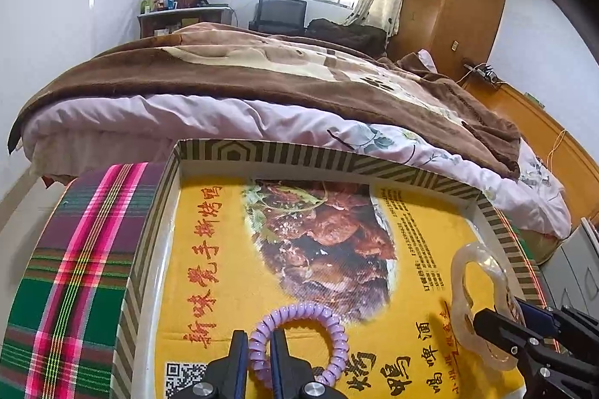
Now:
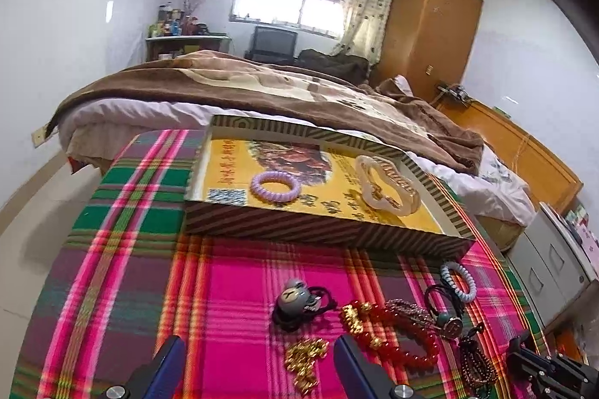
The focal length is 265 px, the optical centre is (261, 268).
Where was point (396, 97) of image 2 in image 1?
[420, 73]
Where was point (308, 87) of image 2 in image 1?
[324, 61]
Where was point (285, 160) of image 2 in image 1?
[316, 243]
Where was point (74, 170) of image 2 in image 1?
[47, 185]
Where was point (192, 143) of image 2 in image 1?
[142, 206]
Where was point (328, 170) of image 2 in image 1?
[390, 259]
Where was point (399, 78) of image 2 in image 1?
[422, 53]
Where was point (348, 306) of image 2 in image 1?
out of view
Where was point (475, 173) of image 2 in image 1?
[517, 177]
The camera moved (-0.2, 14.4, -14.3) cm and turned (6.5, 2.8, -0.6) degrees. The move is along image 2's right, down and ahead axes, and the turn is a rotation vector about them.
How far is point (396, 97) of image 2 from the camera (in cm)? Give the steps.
Match in image 1: (420, 73)
Lens distortion: too large to triangulate
Estimated depth ~ 146.4 cm
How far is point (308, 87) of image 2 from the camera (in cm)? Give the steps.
Match in image 1: (324, 61)
Lens distortion: too large to triangulate
Estimated depth ~ 102.5 cm
